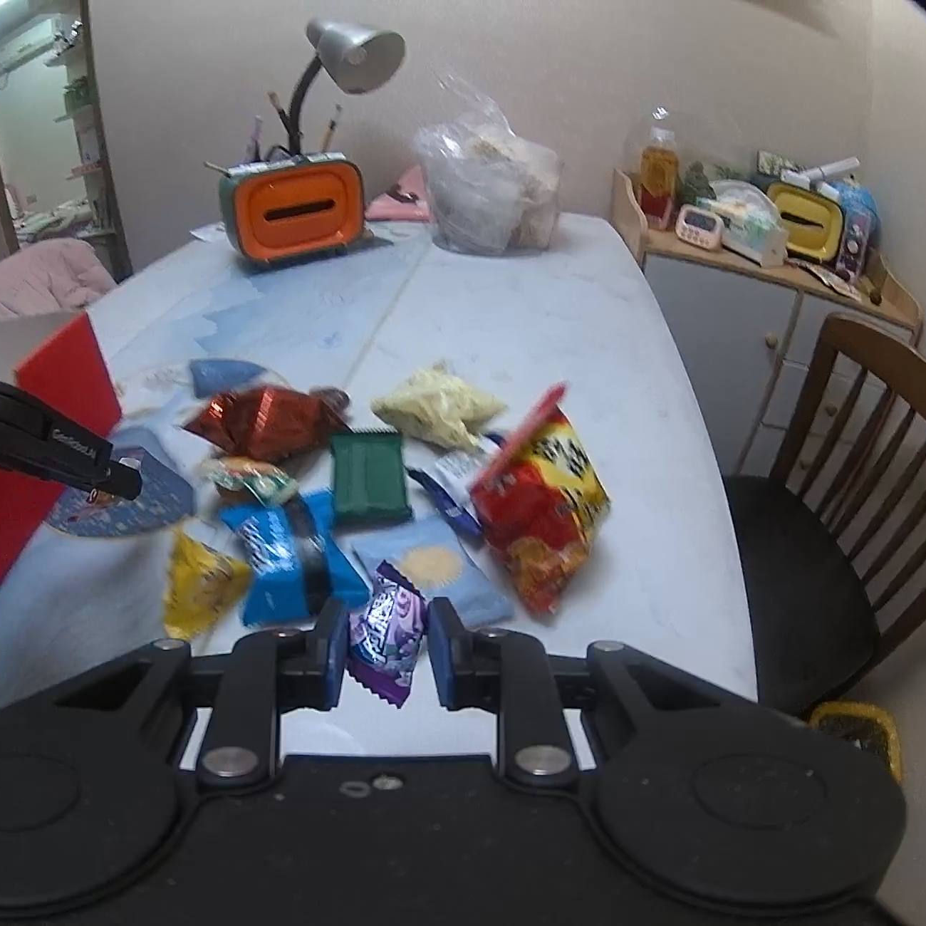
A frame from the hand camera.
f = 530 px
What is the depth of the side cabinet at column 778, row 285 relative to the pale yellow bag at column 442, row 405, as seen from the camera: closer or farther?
farther
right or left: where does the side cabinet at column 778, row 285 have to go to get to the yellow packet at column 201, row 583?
left
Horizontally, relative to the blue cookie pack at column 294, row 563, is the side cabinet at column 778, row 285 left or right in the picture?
right
